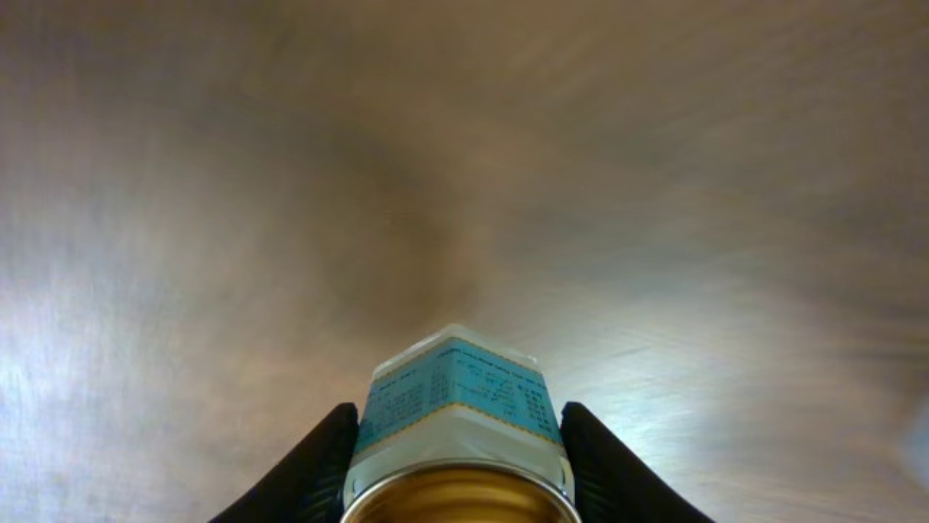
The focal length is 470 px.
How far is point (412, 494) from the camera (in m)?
0.071
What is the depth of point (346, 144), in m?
0.119
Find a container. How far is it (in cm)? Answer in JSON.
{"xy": [459, 449], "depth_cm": 7.2}
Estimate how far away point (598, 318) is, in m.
0.142
